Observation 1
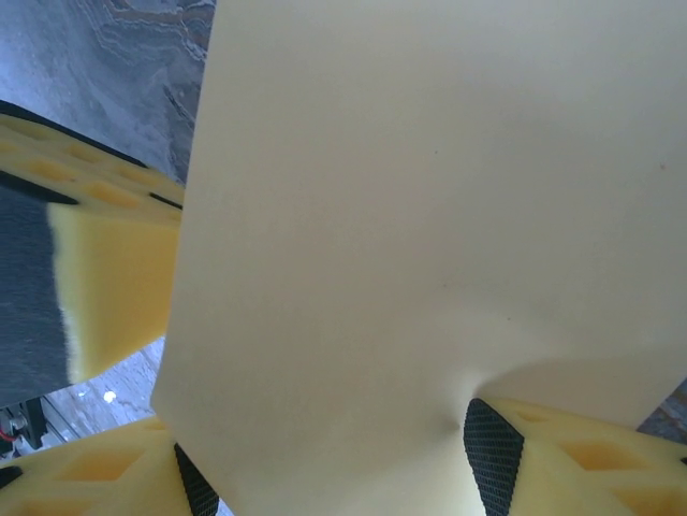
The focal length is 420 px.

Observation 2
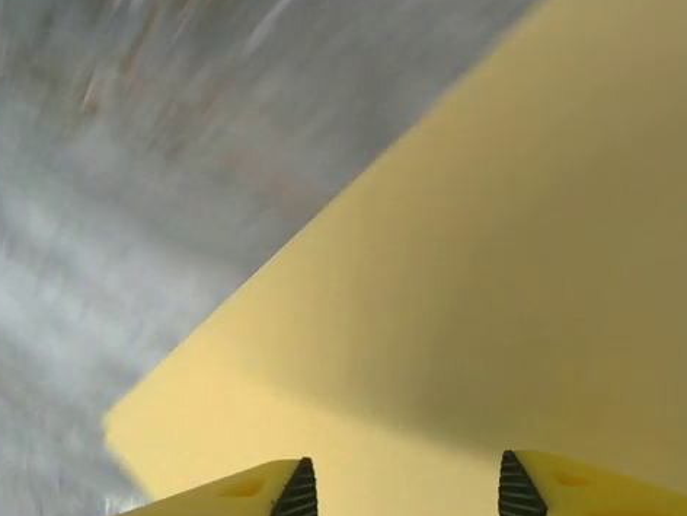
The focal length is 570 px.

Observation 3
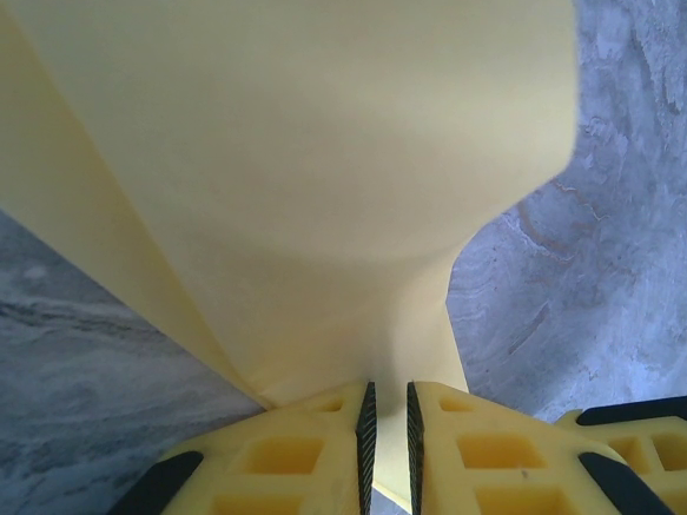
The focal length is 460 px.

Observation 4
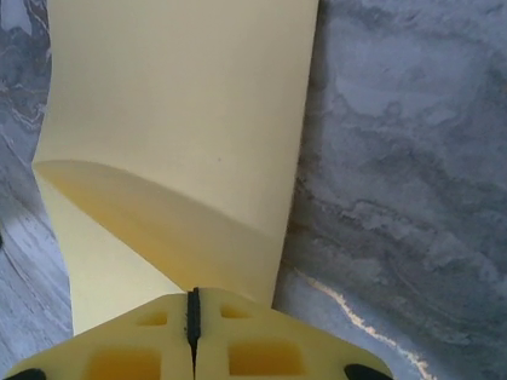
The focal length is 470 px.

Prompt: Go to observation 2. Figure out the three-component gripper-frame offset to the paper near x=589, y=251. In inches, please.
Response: right 1.2 inches / up 1.3 inches / forward 0.8 inches

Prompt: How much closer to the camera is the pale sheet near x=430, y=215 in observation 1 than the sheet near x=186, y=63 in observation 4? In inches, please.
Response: 1.2 inches

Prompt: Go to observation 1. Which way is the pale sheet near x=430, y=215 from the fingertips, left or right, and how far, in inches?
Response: right 0.6 inches

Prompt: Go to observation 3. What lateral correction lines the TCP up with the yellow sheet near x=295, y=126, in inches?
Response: left 0.6 inches

